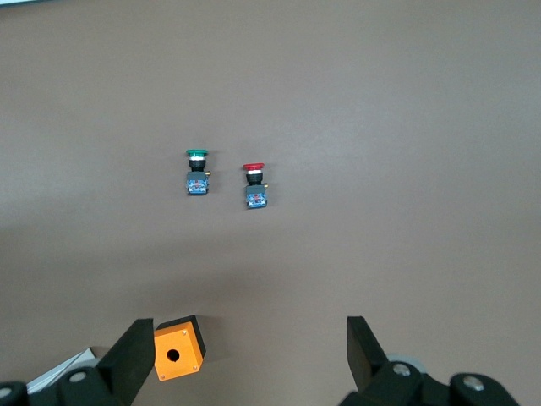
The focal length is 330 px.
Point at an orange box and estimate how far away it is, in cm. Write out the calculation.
Location: (179, 344)
Edge pixels: (170, 321), (184, 375)
Span in the image = √((184 − 170)² + (375 − 321)²) = 56 px
Physical span ≈ 9.7 cm
Distance = focal length × physical span ÷ span in the image = 330 × 9.7 ÷ 56 = 57.2 cm
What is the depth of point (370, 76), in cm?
58.7
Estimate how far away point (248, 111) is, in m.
0.591
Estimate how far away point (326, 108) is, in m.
0.591
